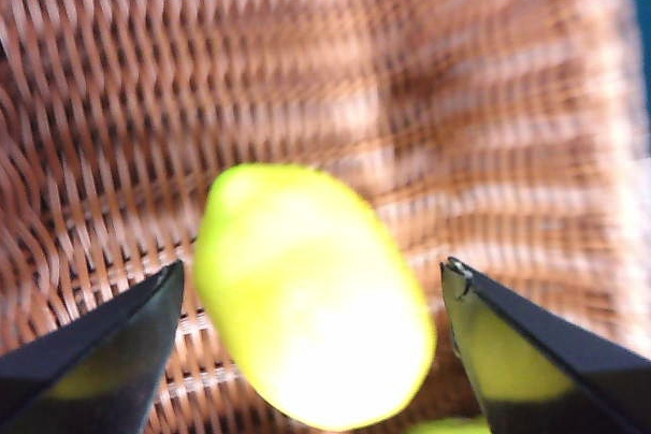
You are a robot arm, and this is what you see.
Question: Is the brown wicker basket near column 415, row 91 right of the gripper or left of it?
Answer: Right

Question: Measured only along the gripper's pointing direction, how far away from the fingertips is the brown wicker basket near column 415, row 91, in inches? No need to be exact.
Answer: Approximately 3in

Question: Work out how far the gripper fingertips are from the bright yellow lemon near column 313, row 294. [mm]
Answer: Approximately 12mm

